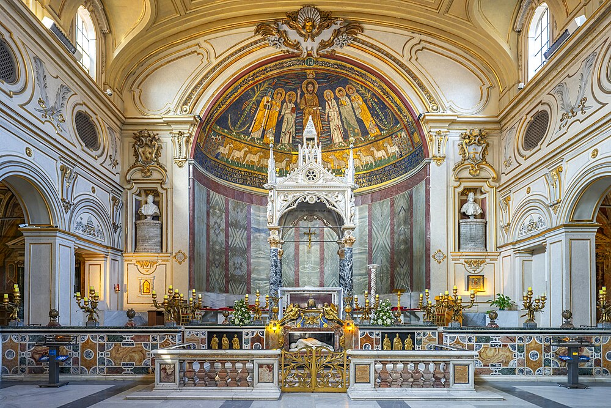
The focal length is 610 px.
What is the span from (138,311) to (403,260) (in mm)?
10709

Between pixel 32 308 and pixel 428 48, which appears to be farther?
pixel 428 48

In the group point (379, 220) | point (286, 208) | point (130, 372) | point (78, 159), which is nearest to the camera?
point (130, 372)

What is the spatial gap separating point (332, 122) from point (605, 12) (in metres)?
13.9

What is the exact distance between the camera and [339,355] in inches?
479

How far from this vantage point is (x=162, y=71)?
23.4 metres

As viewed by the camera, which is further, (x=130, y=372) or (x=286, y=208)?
(x=286, y=208)

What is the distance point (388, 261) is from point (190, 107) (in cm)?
1044

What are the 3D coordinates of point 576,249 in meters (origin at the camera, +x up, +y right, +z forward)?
(-1.24, 7.44, 16.64)

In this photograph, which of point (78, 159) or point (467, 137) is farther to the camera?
point (467, 137)

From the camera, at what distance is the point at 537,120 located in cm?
1948

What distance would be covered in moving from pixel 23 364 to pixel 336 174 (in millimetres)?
16584

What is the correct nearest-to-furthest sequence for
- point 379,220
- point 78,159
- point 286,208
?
point 78,159, point 286,208, point 379,220

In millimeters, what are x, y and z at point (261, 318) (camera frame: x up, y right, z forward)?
(-3910, -1487, 20641)

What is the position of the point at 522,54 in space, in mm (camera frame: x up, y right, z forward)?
(5180, 7495, 20984)

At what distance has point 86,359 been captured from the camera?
14.2m

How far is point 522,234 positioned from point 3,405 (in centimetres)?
1605

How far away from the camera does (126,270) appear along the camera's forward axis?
22391 mm

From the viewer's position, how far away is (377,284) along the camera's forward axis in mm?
26484

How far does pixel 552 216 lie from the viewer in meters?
17.7

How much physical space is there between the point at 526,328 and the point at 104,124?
49.6 ft

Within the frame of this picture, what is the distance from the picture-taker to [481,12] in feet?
70.1

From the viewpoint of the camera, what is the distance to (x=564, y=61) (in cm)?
1708
